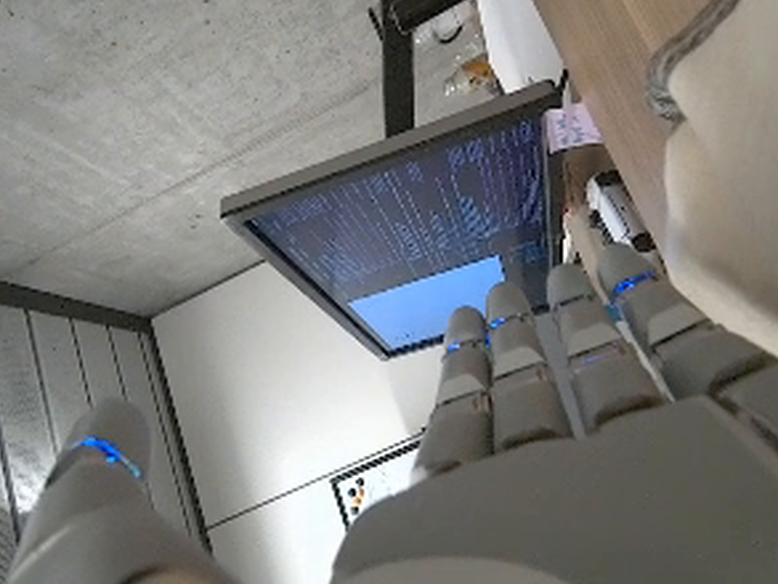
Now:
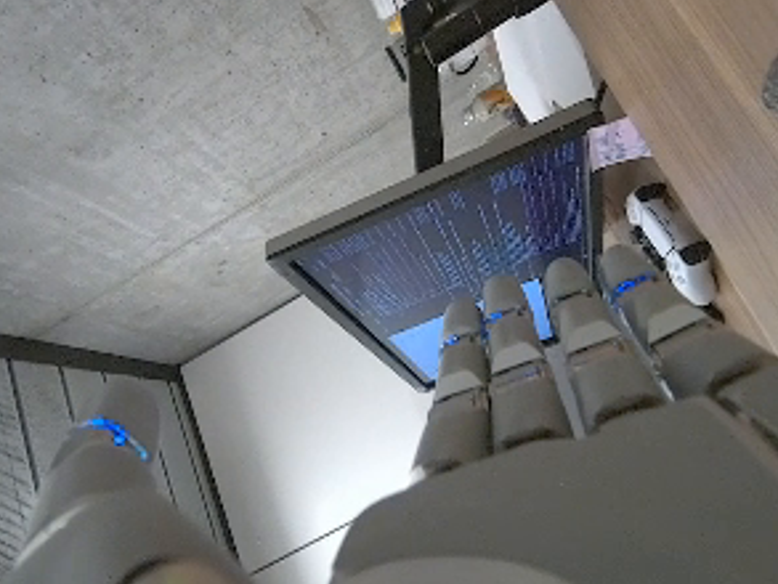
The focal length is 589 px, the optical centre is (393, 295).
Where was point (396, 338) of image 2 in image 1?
[356, 304]
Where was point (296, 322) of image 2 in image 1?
[268, 281]
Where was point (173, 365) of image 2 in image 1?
[144, 316]
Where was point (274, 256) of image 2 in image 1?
[230, 213]
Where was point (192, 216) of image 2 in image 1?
[166, 167]
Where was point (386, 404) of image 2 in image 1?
[352, 368]
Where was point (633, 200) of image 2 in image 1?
[593, 185]
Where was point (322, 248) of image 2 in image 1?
[278, 209]
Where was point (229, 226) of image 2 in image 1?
[204, 180]
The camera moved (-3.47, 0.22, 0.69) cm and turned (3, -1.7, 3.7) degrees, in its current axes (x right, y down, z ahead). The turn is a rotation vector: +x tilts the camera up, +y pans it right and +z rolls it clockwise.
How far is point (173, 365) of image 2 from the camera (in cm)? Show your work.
Match in image 1: (144, 316)
Lens distortion: small
Without the rotation = (144, 316) rotated by (-3, 1.7, -3.7) degrees = (166, 362)
Shift in x = 166 - 173 = -7 px, too small to triangulate
Estimated depth ≈ 260.8 cm
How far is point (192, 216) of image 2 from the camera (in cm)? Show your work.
Match in image 1: (166, 167)
Lens distortion: small, but non-square pixels can throw off triangulation
Estimated depth ≈ 174.3 cm
